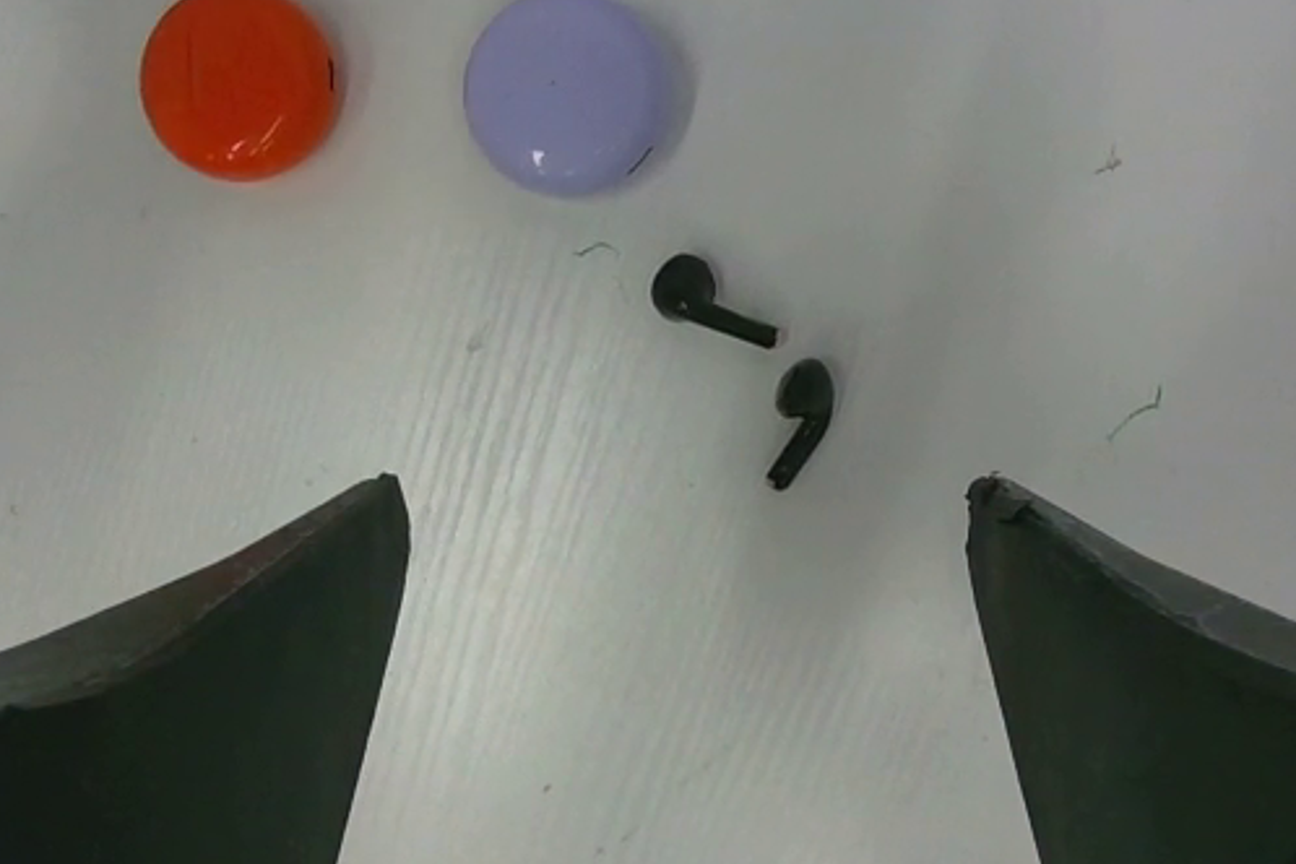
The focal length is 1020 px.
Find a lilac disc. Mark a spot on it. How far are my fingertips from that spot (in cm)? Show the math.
Where the fingertips would meet: pixel (684, 498), depth ≈ 14.9 cm
Lilac disc: pixel (568, 74), depth ≈ 23.4 cm
Forward = object depth - fingertip depth = 23.4 - 14.9 = 8.5 cm
Right of the fingertips ≈ -2.8 cm
Down from the fingertips ≈ -8.8 cm
Total distance = √(forward² + right² + down²) = √(8.5² + (-2.8)² + (-8.8)²) = 12.6 cm
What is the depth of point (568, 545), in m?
0.26
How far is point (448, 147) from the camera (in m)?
0.26
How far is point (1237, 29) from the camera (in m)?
0.23
